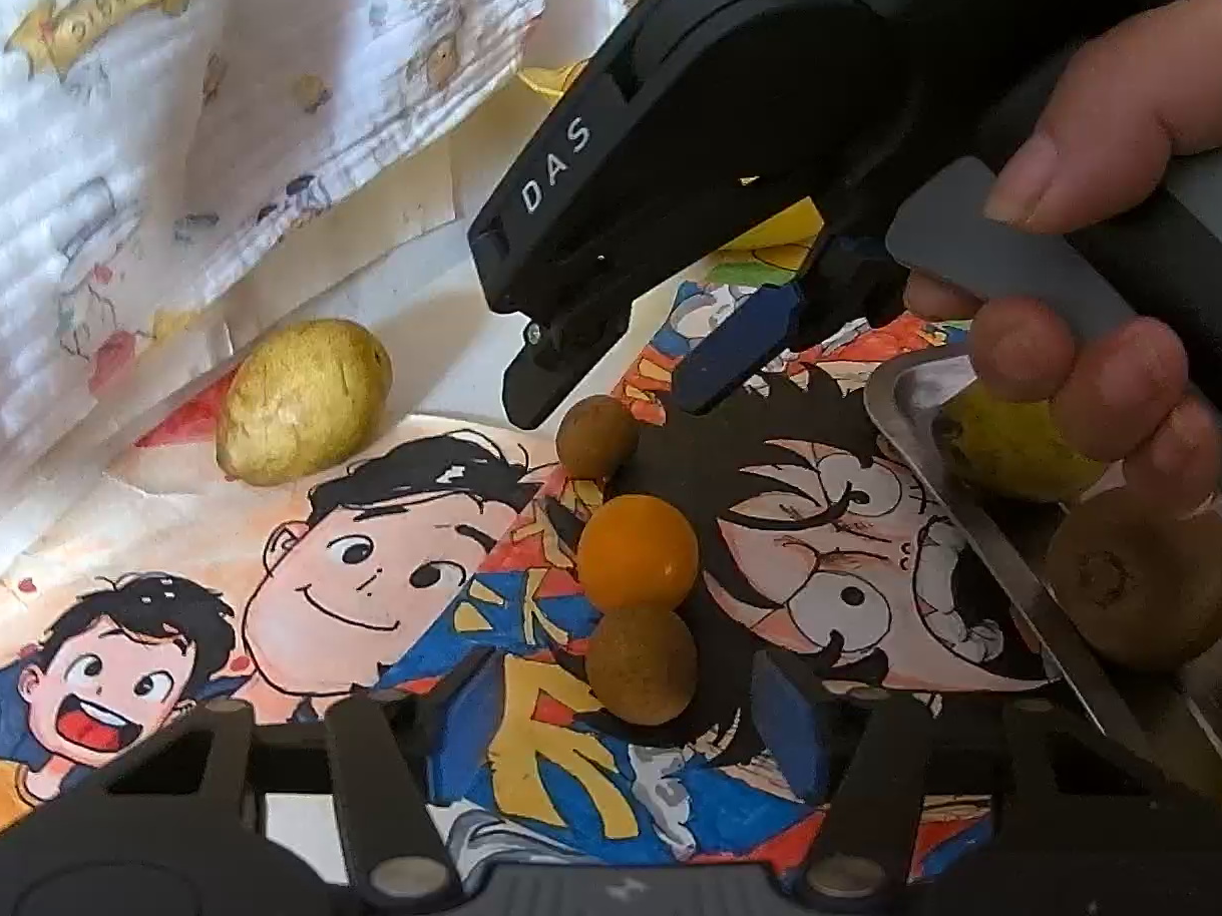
Would you be wrong to say the brown kiwi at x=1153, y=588 is in neither the centre nor the left of the picture?

no

If a robot used the small brown fruit at x=641, y=651's position as its estimate of where the brown kiwi is, which way would that estimate be off in the image, left or right?

left

Does the right side of the frame lie nearer to the grey metal tray at x=1192, y=724 than the left side does?

yes

